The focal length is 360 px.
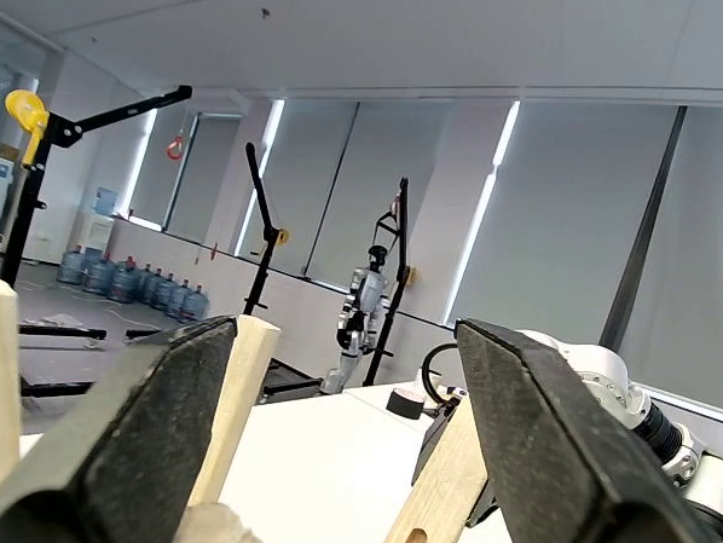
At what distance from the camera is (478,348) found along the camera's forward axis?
3.44 inches

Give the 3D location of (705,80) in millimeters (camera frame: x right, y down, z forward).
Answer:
(1557, -862, 1733)

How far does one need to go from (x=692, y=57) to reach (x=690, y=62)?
0.032 m

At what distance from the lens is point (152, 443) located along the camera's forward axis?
60 mm

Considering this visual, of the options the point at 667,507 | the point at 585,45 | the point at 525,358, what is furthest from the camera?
the point at 585,45

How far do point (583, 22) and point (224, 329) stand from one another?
219.6 cm

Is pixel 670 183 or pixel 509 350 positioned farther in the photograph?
pixel 670 183

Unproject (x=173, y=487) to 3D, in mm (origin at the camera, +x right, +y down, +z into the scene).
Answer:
(-35, 41, 66)

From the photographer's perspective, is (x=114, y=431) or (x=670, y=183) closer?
(x=114, y=431)

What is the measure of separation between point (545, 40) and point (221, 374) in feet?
7.517

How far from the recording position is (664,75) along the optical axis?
179.8cm

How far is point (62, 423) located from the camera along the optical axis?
0.169ft

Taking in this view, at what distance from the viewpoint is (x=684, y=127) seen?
196.3cm

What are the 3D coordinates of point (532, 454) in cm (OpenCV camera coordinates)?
(3.0, 3.2, 6.3)

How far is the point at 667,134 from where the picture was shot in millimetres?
1995

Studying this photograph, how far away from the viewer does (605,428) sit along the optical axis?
0.180 feet

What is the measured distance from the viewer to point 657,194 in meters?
1.960

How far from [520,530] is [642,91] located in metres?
2.588

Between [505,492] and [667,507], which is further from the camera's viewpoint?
[505,492]

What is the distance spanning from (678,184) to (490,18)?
49.48 inches

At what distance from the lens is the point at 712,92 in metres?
1.854

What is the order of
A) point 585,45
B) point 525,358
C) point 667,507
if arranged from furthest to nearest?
point 585,45
point 525,358
point 667,507

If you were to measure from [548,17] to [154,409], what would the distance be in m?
2.220
